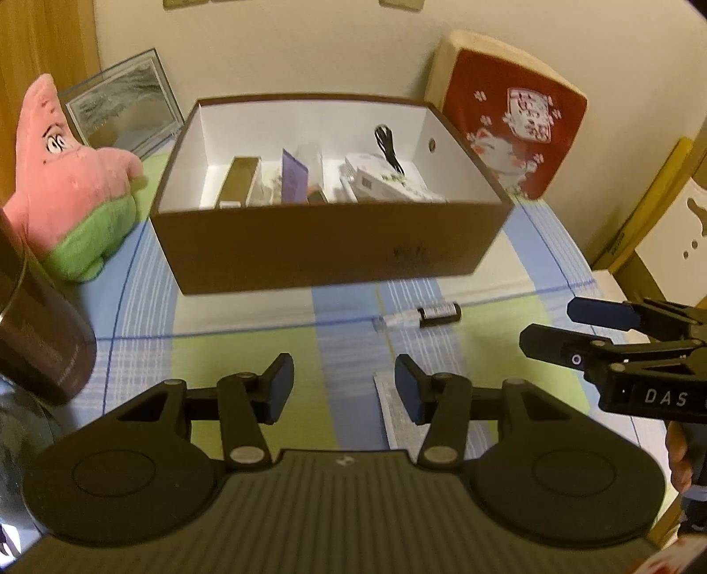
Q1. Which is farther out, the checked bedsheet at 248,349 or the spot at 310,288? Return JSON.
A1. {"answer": "spot at 310,288"}

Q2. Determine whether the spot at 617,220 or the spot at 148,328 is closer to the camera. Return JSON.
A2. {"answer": "spot at 148,328"}

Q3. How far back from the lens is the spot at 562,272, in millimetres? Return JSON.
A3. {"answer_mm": 418}

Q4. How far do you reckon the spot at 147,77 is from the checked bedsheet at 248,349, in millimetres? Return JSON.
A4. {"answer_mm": 489}

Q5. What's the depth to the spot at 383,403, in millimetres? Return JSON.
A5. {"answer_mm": 279}

